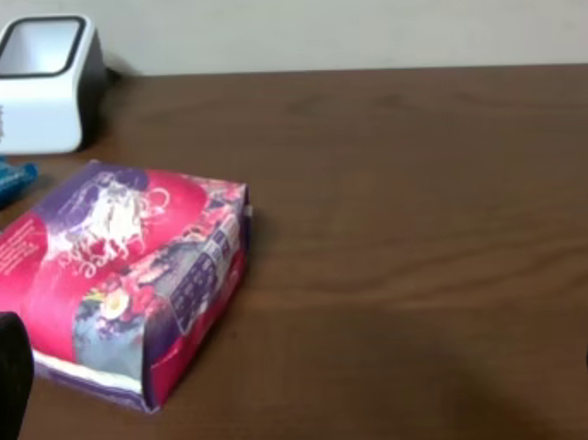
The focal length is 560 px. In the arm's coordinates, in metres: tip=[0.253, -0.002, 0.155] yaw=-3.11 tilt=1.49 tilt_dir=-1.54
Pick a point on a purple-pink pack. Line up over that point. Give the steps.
Purple-pink pack: pixel (108, 271)
Going straight down, the gripper lands: below the picture
Gap right in the picture ≈ -0.099 m
Gap up in the picture ≈ 0.144 m
Picture right, in the arm's axes = (cos(yaw), sin(yaw)) = (cos(-3.11), sin(-3.11)) = (-1.000, -0.032)
Picture up, in the arm's axes = (-sin(yaw), cos(yaw)) = (0.032, -1.000)
Move = gap right × picture right + gap up × picture up = -0.099 × (-1.000, -0.032) + 0.144 × (0.032, -1.000) = (0.104, -0.141) m
Target = tip + move = (0.253, -0.002) + (0.104, -0.141) = (0.357, -0.143) m
Length of the move = √(0.104² + (-0.141)²) = 0.175 m
Lined up before moving (within 0.02 m)? 0.175 ≥ 0.02, so no
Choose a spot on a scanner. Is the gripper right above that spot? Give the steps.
Scanner: pixel (36, 83)
Going straight down, the gripper lands: below the picture
Gap right in the picture ≈ -0.217 m
Gap up in the picture ≈ 0.350 m
Picture right, in the arm's axes = (cos(yaw), sin(yaw)) = (cos(-3.11), sin(-3.11)) = (-1.000, -0.032)
Picture up, in the arm's axes = (-sin(yaw), cos(yaw)) = (0.032, -1.000)
Move = gap right × picture right + gap up × picture up = -0.217 × (-1.000, -0.032) + 0.350 × (0.032, -1.000) = (0.228, -0.343) m
Target = tip + move = (0.253, -0.002) + (0.228, -0.343) = (0.481, -0.345) m
Length of the move = √(0.228² + (-0.343)²) = 0.412 m
Lined up (within 0.02 m)? 0.412 ≥ 0.02, so no
